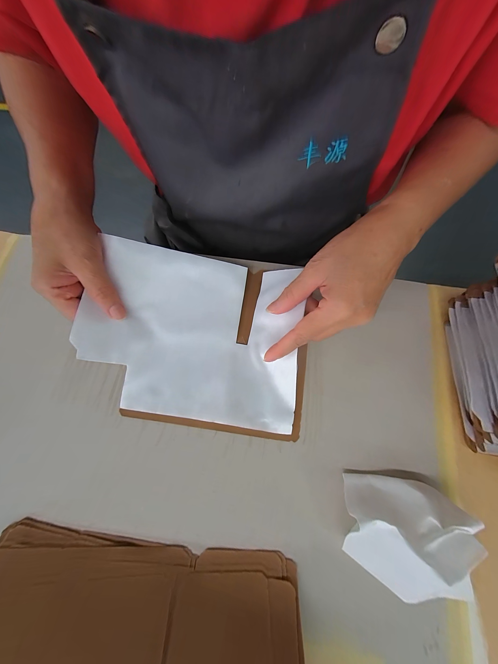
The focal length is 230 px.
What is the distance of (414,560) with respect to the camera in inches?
6.80

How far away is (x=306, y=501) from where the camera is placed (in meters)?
0.221

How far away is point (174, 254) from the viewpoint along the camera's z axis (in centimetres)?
25.3

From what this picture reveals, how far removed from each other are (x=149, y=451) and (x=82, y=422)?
0.259 feet

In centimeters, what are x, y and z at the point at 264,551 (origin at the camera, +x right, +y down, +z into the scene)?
(1.4, 20.1, 20.8)

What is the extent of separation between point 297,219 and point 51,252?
0.244m

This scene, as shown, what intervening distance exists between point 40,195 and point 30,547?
31.7 centimetres

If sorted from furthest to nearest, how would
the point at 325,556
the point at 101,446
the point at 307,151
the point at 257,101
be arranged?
the point at 101,446, the point at 325,556, the point at 307,151, the point at 257,101

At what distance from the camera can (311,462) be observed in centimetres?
23.0

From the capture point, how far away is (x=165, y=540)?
0.208 metres

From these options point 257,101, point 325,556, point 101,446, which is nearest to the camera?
point 257,101

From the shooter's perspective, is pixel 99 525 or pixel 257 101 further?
pixel 99 525

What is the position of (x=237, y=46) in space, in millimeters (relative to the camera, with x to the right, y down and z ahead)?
(-6, -159, 127)

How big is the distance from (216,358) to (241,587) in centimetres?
19.8

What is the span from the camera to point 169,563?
0.199 meters

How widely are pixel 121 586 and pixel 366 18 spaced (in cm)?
41.6

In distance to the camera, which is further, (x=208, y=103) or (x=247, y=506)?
(x=247, y=506)

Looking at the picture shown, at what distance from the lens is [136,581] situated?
0.619 ft

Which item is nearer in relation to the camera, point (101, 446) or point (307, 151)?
point (307, 151)

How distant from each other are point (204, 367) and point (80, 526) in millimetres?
183

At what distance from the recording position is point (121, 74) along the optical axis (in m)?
0.168

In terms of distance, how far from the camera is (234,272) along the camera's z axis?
0.880ft

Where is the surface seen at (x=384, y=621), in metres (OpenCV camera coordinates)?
(0.114, 0.244, 0.192)
